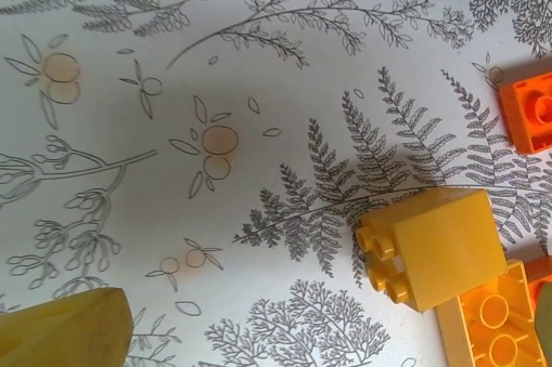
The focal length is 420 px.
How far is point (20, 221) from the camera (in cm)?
13.7
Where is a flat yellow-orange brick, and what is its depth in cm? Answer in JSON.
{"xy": [495, 344], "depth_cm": 16.4}
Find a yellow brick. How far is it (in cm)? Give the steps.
Position in the image: (440, 247)
Edge pixels: (368, 273), (494, 224)
Size in the image = sqrt((494 - 368)^2 + (273 - 224)^2) = 135 px
Real size: about 5.0 cm
Depth = focal length * real size / size in the image = 420 * 5.0 / 135 = 15.6 cm
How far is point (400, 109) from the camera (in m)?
0.18
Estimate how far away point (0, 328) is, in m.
0.07
